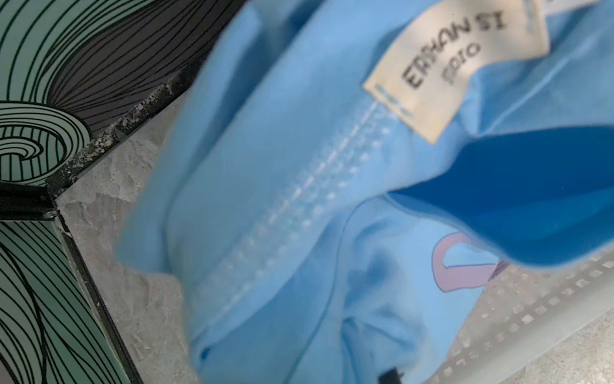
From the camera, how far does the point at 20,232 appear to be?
0.47 meters

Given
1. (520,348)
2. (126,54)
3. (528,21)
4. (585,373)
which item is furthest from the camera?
(126,54)

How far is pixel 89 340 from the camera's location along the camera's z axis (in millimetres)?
456

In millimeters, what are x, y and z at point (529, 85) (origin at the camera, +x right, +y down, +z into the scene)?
(42, -19, 58)

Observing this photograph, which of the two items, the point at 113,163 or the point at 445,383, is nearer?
the point at 445,383

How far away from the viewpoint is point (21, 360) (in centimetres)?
39.5

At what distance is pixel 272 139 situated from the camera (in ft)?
0.21

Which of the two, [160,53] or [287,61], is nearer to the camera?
[287,61]

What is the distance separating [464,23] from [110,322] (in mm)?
481

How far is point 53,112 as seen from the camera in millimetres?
399

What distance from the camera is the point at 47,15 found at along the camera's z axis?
0.31 m

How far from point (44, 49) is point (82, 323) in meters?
0.30

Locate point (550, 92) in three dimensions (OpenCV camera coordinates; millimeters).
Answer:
(48, -18, 59)

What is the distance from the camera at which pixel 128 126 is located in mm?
440

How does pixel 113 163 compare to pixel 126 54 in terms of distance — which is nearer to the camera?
pixel 126 54

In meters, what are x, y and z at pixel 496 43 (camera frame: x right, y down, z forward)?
(0.036, -0.026, 0.058)

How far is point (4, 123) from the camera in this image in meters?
0.38

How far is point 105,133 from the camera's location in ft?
1.48

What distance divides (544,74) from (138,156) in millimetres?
429

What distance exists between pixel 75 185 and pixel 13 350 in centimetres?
16.5

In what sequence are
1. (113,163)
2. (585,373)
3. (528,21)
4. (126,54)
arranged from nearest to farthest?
(528,21)
(585,373)
(126,54)
(113,163)

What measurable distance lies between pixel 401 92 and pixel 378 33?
11 mm

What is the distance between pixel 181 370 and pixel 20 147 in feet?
0.93
